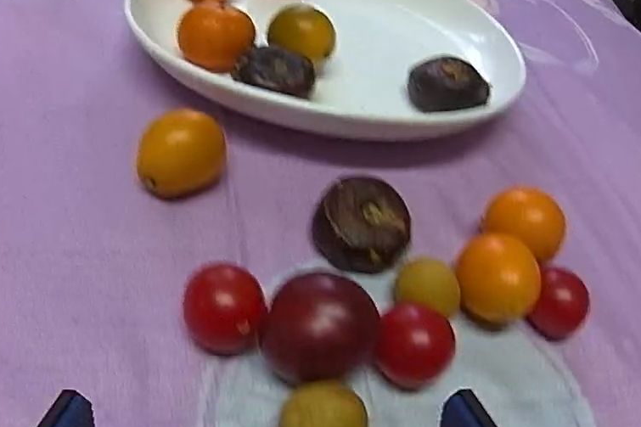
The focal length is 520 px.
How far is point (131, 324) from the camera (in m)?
0.19
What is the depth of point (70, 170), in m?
0.23
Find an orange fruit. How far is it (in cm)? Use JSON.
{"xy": [530, 215], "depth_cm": 20.6}
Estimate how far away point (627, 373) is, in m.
0.20
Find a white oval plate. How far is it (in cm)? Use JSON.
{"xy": [393, 19], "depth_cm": 35.8}
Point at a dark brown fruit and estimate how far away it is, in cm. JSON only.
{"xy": [360, 227], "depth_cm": 20.6}
